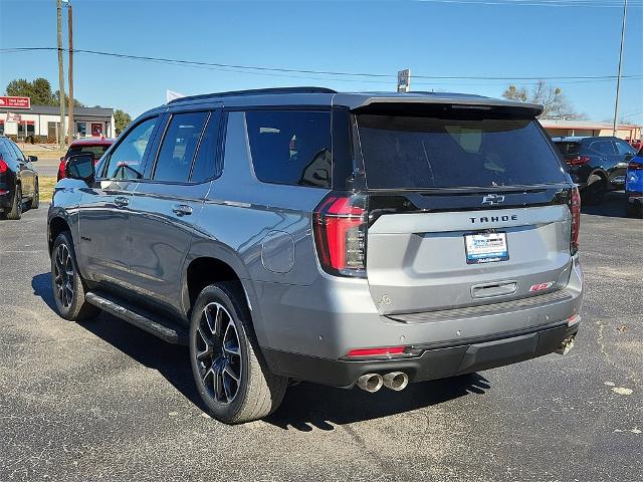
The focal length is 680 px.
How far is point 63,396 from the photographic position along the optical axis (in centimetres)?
438

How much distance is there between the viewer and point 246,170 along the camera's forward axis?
12.7ft

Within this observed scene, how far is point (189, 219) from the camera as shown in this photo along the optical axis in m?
4.17

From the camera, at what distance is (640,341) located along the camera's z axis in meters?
5.70

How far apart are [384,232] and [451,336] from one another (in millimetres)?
623

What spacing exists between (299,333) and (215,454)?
0.83 m

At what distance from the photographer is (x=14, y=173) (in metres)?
13.0

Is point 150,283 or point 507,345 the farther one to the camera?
point 150,283

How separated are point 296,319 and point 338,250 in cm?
43

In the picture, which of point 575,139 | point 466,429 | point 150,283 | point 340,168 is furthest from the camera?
point 575,139

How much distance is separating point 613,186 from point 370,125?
50.7ft

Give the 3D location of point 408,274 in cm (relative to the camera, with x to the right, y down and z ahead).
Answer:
(42, 16, 329)

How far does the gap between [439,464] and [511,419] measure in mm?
799

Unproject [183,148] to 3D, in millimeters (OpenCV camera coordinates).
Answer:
(-927, -624, 4586)

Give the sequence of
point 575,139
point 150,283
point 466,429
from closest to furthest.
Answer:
point 466,429 → point 150,283 → point 575,139

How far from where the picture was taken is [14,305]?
673 cm

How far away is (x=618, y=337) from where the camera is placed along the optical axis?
5.82 meters

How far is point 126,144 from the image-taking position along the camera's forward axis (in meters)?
5.51

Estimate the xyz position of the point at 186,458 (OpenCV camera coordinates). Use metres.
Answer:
(-0.70, 1.12, 3.53)

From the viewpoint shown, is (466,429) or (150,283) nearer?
(466,429)

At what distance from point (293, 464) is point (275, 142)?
1720 millimetres

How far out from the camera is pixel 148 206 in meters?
4.67
